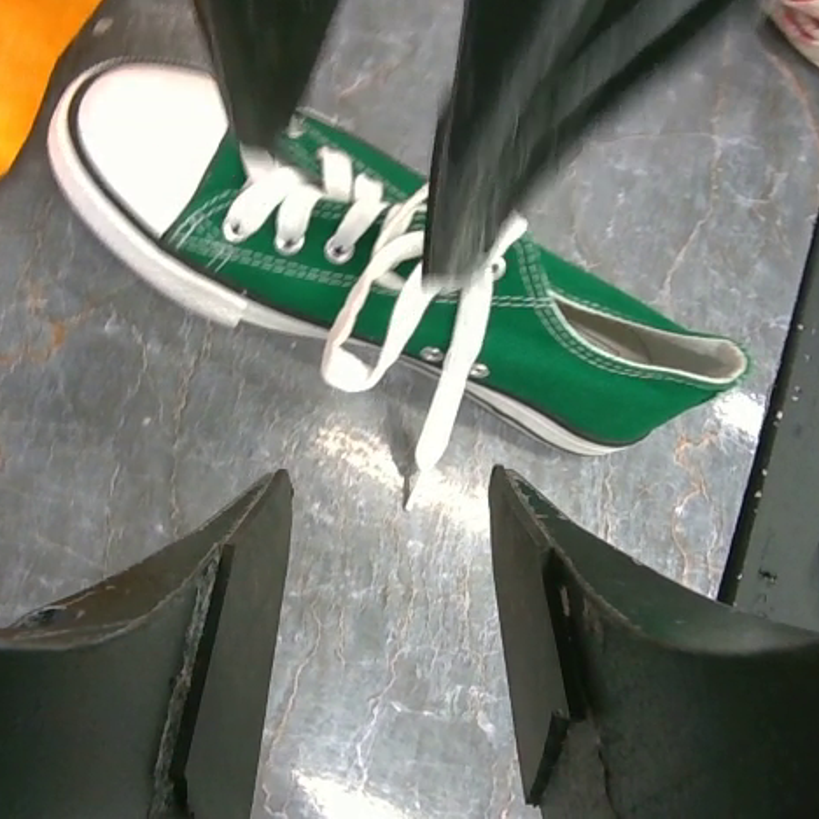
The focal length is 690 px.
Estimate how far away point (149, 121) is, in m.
0.233
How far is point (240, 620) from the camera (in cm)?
9.9
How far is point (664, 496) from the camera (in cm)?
31.1
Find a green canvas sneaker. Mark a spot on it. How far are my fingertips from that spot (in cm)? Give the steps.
Where the fingertips would meet: pixel (389, 487), depth ≈ 14.9 cm
Green canvas sneaker: pixel (300, 245), depth ≈ 23.7 cm
Ahead = object depth − fingertip depth = 23.7 − 14.9 = 8.8 cm
Right of the fingertips ≈ -3.2 cm
Down from the fingertips ≈ -7.2 cm
Straight-line distance = √(ahead² + right² + down²) = √(8.8² + (-3.2)² + (-7.2)²) = 11.8 cm
